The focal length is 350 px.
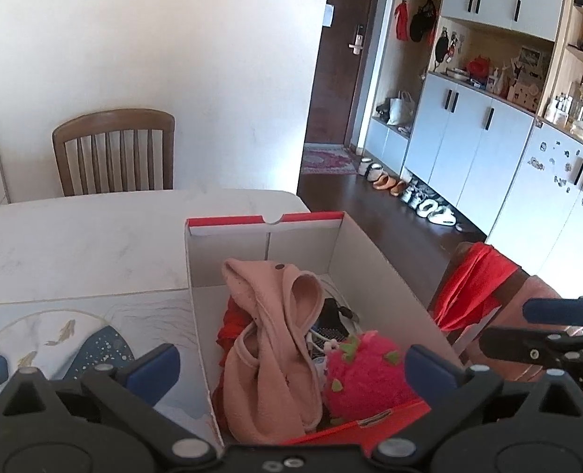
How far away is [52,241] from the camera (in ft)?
1.595

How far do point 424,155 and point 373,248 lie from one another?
2.249 meters

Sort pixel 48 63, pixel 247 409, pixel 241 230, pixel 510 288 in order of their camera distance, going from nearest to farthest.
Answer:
pixel 247 409 < pixel 241 230 < pixel 510 288 < pixel 48 63

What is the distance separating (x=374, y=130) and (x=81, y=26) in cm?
252.3

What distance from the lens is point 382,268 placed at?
373mm

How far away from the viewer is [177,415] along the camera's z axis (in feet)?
0.970

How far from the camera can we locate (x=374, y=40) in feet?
8.585

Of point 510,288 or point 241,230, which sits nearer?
point 241,230

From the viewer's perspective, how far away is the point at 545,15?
1.192 meters

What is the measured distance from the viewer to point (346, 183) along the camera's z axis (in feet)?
8.580

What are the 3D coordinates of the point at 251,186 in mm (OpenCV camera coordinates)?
(-168, -214, 1473)

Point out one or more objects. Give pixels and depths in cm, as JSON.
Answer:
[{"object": "pale table", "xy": [68, 237], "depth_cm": 49.9}, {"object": "pink garment", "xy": [270, 345], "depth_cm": 29.3}, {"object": "open red-and-white shoebox", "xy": [265, 247], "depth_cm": 45.6}]

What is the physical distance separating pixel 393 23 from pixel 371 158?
1243 mm

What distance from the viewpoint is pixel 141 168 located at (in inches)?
46.59

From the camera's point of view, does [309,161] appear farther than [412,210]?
Yes

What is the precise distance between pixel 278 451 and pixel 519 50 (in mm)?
2579

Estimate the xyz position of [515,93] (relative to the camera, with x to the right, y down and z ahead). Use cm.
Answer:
(137.4, -92.4, 171.2)

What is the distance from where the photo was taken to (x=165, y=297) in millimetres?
428
